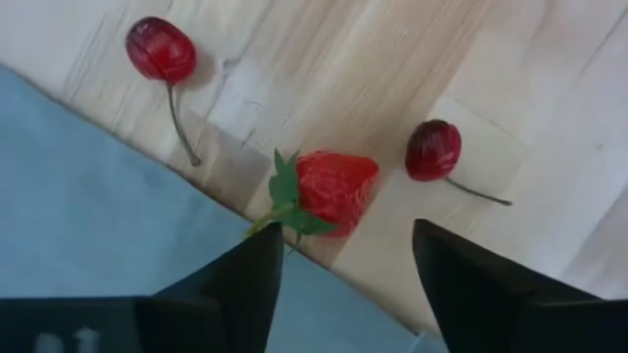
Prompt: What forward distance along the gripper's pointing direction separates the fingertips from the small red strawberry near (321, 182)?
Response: 0.4 in.

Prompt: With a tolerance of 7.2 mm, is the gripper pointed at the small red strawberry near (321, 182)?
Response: No.

